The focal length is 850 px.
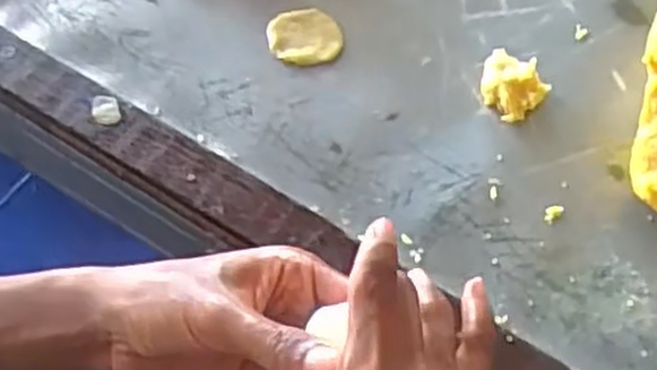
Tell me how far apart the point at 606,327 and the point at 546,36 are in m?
0.203

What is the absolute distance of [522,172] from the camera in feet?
1.647

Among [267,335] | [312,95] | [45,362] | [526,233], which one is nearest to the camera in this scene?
[267,335]

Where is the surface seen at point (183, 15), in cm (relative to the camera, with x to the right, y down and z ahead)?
(-9.4, -11.1, 57.4)

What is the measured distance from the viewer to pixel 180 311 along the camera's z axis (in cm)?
35.8

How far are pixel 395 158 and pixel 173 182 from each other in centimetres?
13.1

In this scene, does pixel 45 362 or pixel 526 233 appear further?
pixel 526 233

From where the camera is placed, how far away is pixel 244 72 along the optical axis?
0.543 m

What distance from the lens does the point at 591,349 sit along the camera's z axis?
0.451 metres

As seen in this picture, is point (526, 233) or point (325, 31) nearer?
point (526, 233)

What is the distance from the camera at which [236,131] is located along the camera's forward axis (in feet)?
1.718

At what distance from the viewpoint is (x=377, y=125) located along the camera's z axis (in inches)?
20.59

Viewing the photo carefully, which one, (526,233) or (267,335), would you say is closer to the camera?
(267,335)

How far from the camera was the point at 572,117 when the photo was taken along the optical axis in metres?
0.522

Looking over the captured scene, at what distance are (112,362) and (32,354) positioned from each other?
0.126 feet

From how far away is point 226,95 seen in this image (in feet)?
1.756

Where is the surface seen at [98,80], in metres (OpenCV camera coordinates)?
(-0.141, -0.064, 0.542)

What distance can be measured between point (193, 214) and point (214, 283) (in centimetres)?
13.8

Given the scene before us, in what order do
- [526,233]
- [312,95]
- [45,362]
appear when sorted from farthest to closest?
[312,95], [526,233], [45,362]

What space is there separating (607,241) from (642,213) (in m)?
0.030

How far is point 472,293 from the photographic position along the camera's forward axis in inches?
14.36

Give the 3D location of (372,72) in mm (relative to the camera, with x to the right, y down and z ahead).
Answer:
(29, -71, 544)

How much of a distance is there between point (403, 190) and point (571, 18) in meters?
0.176
